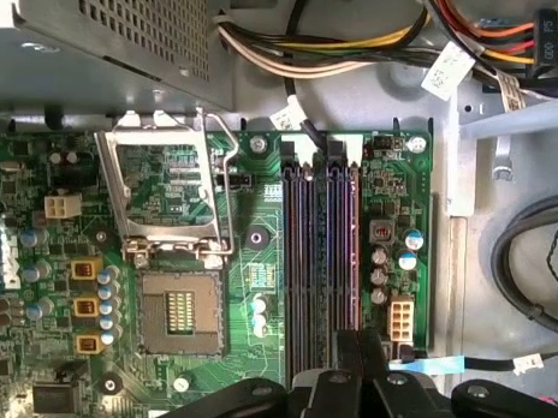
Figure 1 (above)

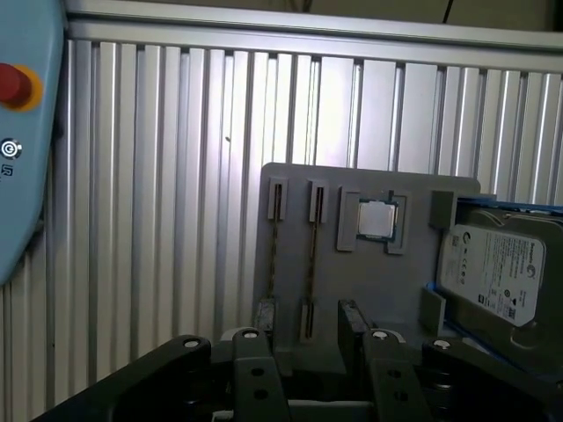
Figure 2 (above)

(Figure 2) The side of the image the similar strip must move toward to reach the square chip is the right.
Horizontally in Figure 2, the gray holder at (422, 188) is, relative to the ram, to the right.
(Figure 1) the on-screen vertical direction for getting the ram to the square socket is down
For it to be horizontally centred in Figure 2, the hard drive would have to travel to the left.
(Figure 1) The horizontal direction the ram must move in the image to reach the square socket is left.
